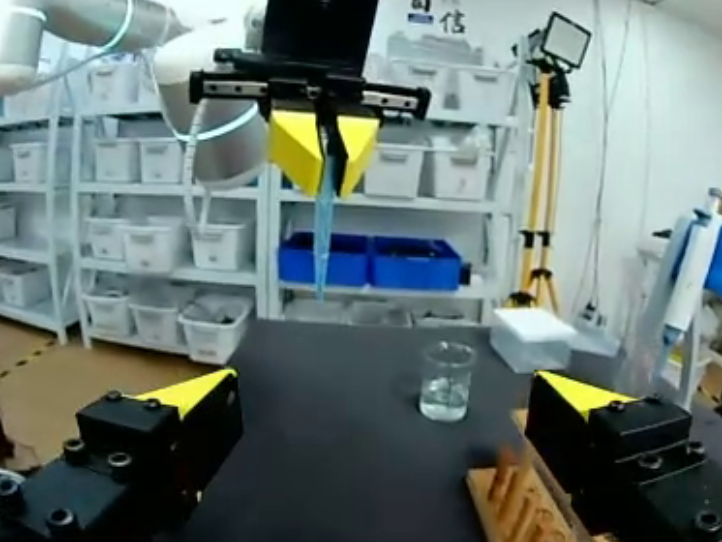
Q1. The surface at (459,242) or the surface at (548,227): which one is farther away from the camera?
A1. surface at (459,242)

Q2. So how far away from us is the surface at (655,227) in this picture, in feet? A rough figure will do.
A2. 8

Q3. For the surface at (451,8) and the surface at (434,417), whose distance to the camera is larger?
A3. surface at (451,8)

